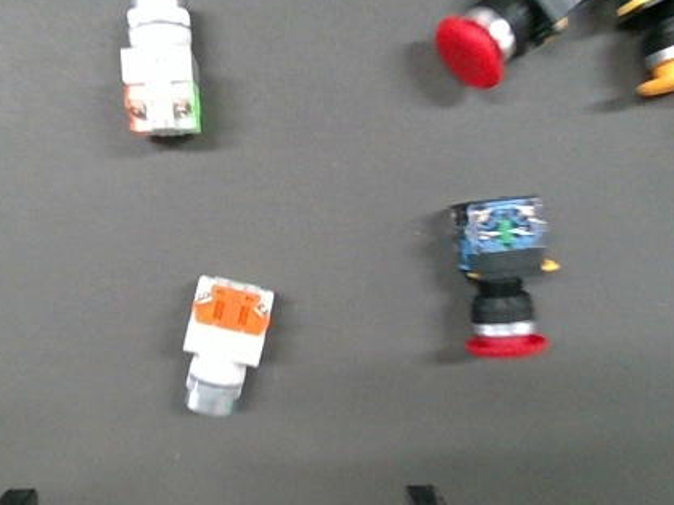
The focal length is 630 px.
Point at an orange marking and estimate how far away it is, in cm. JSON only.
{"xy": [229, 309], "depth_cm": 29.0}
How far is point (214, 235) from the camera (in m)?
0.313
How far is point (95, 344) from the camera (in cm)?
32.0
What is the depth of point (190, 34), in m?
0.279
